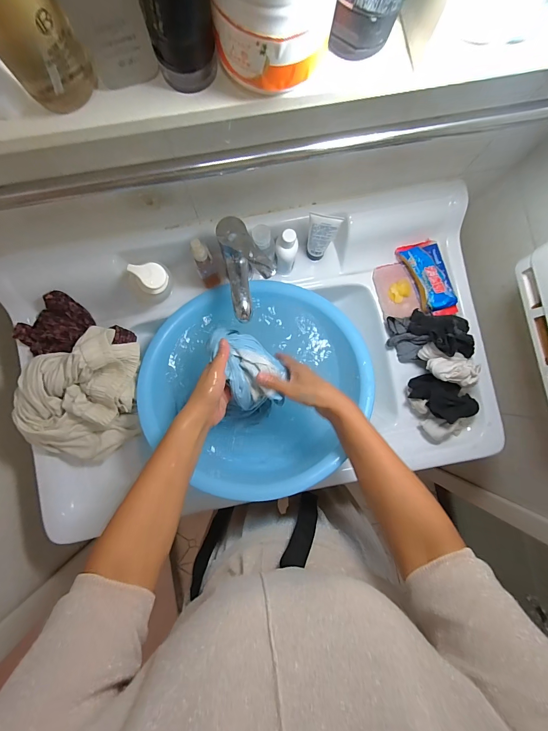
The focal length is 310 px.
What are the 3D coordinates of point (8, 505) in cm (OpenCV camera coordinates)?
(-49.1, 25.9, 58.1)

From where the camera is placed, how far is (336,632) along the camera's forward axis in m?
0.228

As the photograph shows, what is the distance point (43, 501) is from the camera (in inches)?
21.07

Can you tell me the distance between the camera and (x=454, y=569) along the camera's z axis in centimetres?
29.3

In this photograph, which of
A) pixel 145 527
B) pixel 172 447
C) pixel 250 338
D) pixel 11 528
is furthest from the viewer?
pixel 11 528

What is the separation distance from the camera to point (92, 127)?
211 mm

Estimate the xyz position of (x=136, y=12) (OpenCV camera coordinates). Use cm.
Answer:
(-7.8, -19.9, 17.7)

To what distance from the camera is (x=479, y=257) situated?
2.141ft

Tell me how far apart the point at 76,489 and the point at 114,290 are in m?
0.357

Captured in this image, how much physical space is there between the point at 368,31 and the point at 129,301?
500 millimetres

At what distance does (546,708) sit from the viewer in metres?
0.183

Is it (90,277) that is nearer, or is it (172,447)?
(172,447)

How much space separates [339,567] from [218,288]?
0.478m

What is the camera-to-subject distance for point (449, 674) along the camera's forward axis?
203 millimetres

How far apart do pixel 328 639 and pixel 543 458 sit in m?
0.617

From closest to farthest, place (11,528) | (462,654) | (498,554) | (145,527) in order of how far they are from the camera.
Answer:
(462,654)
(145,527)
(11,528)
(498,554)

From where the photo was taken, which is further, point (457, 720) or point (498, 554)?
point (498, 554)

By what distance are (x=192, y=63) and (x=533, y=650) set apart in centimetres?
45.6

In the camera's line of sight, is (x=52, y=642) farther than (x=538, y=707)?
Yes

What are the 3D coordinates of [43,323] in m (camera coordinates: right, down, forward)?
(-0.401, -0.072, 0.547)

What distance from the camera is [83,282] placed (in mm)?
545

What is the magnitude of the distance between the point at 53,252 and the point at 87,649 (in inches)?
20.80

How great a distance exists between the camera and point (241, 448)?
1.873ft
